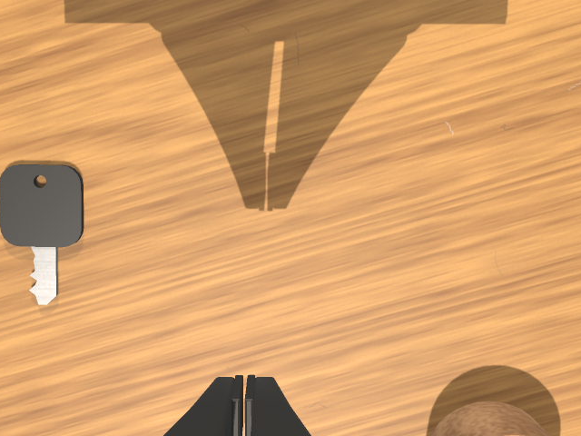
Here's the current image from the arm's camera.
the key @ [42, 217] distance from viewpoint = 23.0 cm
point [88, 257] distance to camera = 23.4 cm
lens-to-point [203, 198] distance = 23.2 cm
point [450, 332] to point [107, 379] straight line = 11.1 cm
sensor-to-point [175, 163] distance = 23.1 cm
line length the key @ [42, 217] to point [264, 53] = 8.6 cm
est. distance point [88, 257] to point [203, 198] = 4.2 cm
